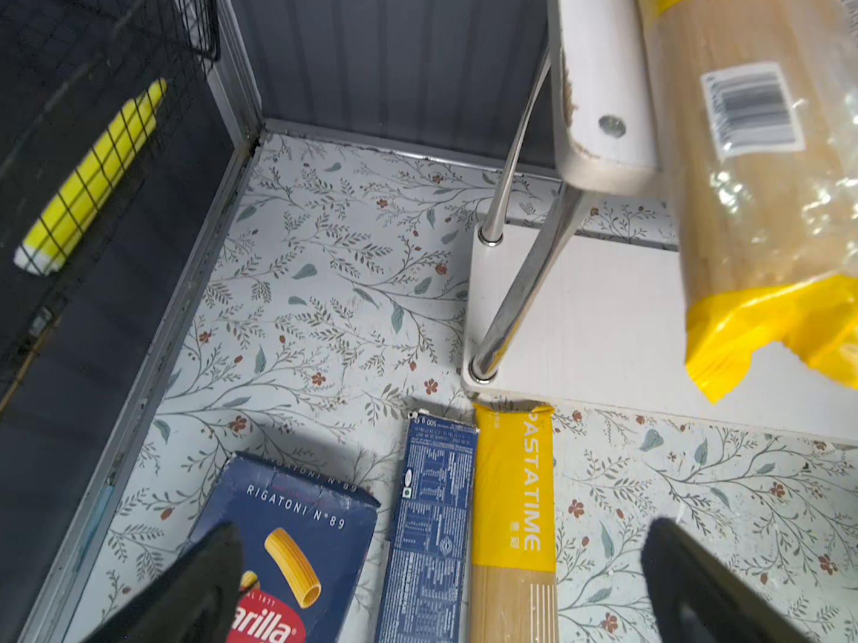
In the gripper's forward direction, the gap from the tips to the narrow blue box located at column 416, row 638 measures 12.6 centimetres.
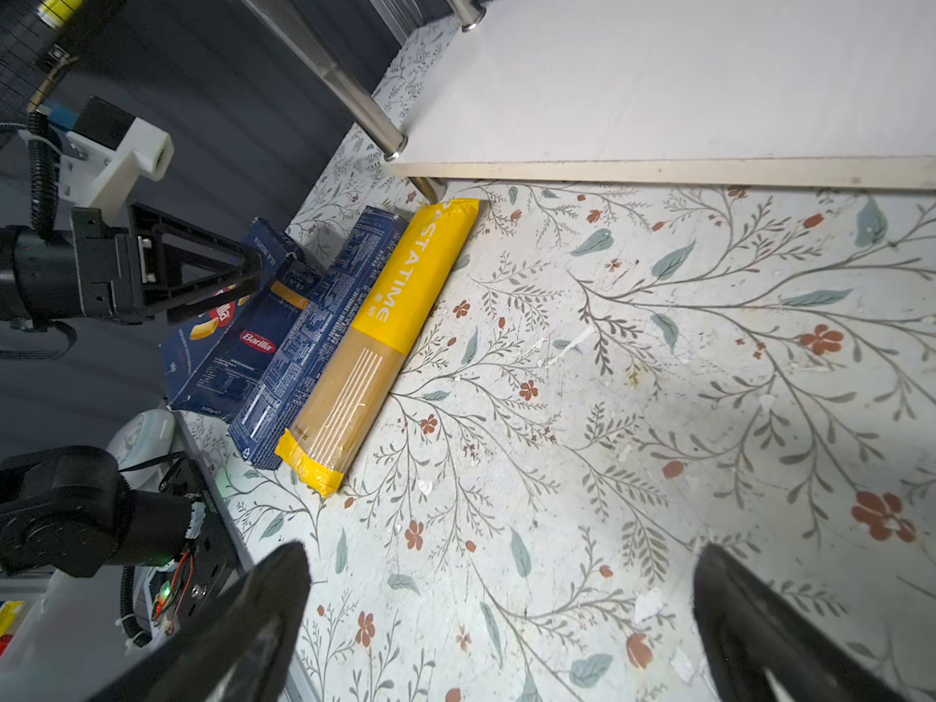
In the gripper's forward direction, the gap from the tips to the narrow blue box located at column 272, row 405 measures 25.1 centimetres.
